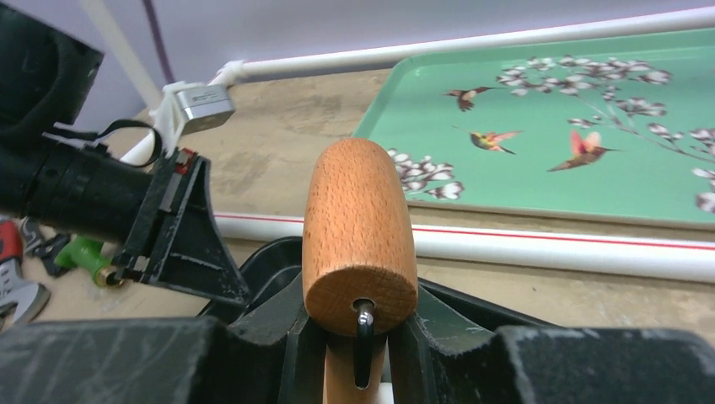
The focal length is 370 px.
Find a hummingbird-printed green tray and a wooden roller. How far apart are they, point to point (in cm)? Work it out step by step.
Hummingbird-printed green tray: at (642, 182), depth ≈ 29.8 cm
Wooden roller: at (358, 227), depth ≈ 8.9 cm
Gap in the image plane ≈ 23.1 cm
Depth gap = 29.8 − 8.9 = 20.9 cm
Distance = √(gap in the image plane² + depth gap²) = √(23.1² + 20.9²) = 31.2 cm
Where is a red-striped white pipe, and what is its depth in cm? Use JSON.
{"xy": [547, 248], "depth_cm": 25.1}
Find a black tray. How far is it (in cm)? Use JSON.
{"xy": [272, 257], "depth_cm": 31.9}
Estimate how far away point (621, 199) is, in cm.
29.0
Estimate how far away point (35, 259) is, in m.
0.431
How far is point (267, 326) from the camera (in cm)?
8.2
